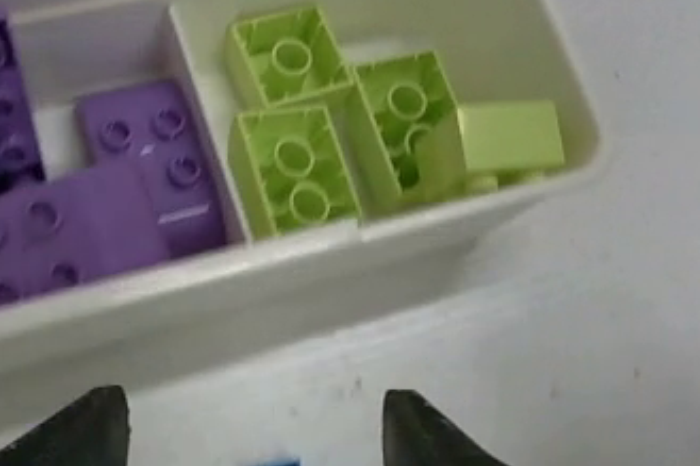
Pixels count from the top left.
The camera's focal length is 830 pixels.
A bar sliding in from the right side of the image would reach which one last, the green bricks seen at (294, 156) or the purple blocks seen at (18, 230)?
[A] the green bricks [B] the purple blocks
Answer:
B
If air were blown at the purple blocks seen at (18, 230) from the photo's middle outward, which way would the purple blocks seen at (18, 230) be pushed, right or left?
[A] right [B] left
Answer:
B
